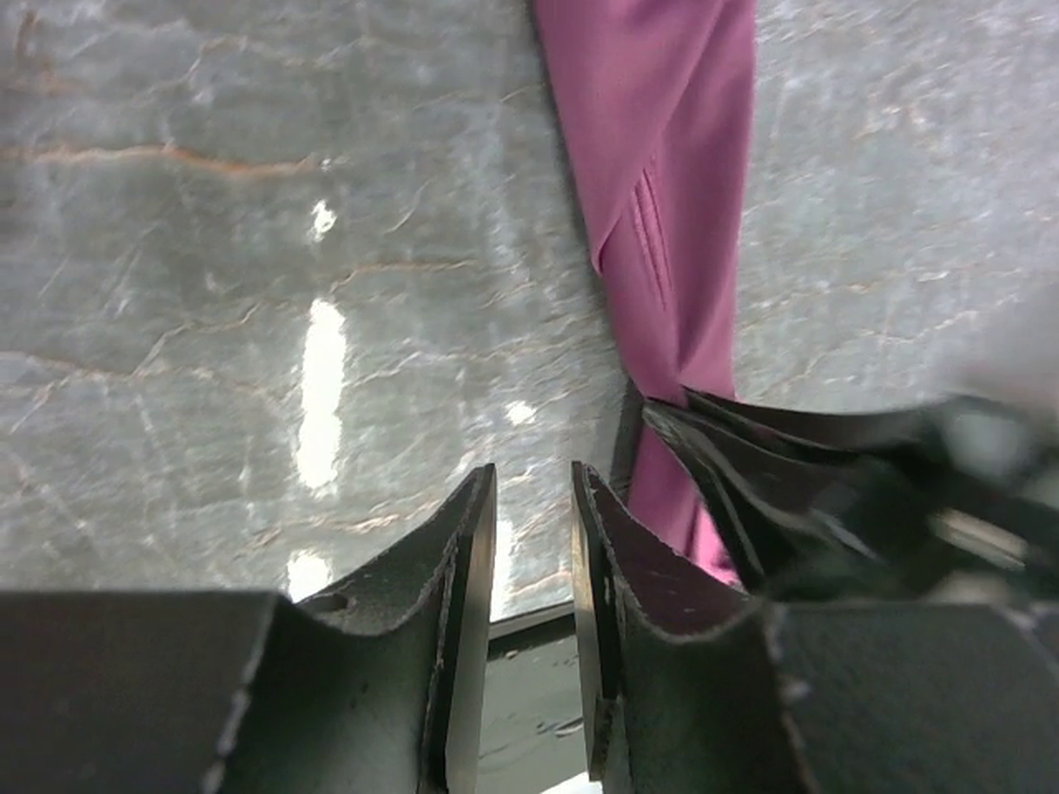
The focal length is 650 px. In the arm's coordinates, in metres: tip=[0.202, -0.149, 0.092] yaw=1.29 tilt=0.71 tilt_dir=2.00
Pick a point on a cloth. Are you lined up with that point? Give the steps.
Cloth: at (652, 78)
Going straight down, the gripper lands at: (393, 364)
Error right in the image ≈ 0.097 m
Error up in the image ≈ 0.085 m
Image right, in the arm's axes = (cos(yaw), sin(yaw)) = (cos(1.29), sin(1.29)) = (0.277, 0.961)
Image up, in the arm's axes = (-sin(yaw), cos(yaw)) = (-0.961, 0.277)
Move = error right × image right + error up × image up = 0.097 × (0.277, 0.961) + 0.085 × (-0.961, 0.277) = (-0.055, 0.117) m
Target = tip + move = (0.202, -0.149) + (-0.055, 0.117) = (0.147, -0.032) m
Length of the move = √((-0.055)² + 0.117²) = 0.129 m
Lined up (within 0.02 m)? 0.129 ≥ 0.02, so no
